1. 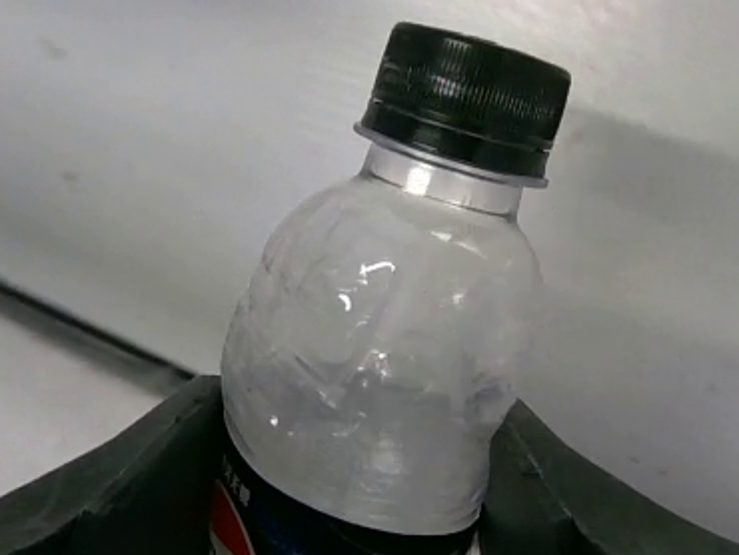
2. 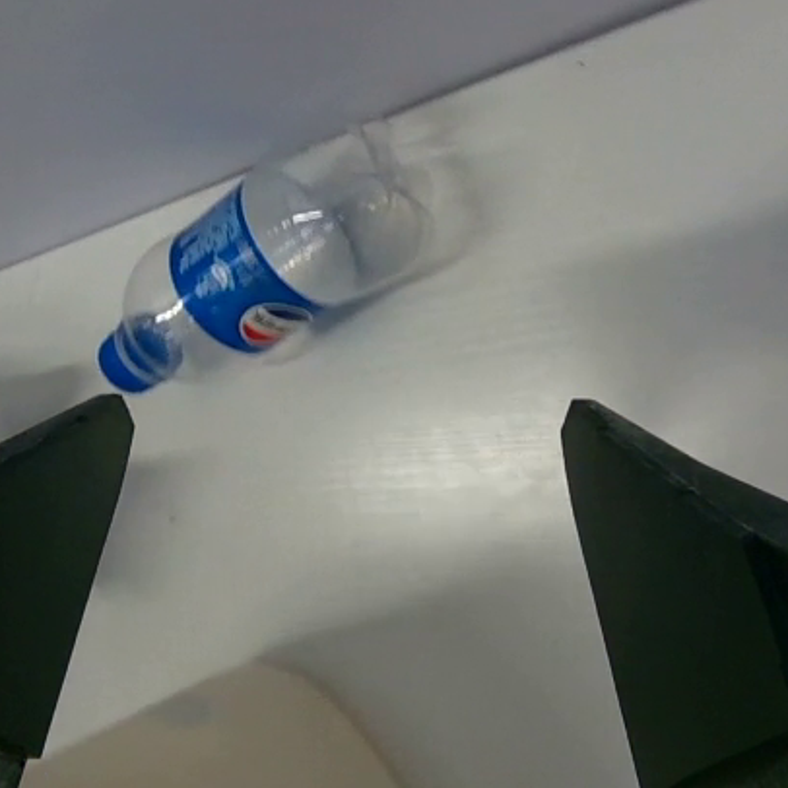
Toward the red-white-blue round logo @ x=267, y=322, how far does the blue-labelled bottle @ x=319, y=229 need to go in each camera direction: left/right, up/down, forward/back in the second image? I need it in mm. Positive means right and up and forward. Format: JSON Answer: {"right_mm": -20, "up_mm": -32, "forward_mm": 16}
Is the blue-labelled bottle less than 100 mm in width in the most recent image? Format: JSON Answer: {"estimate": true}
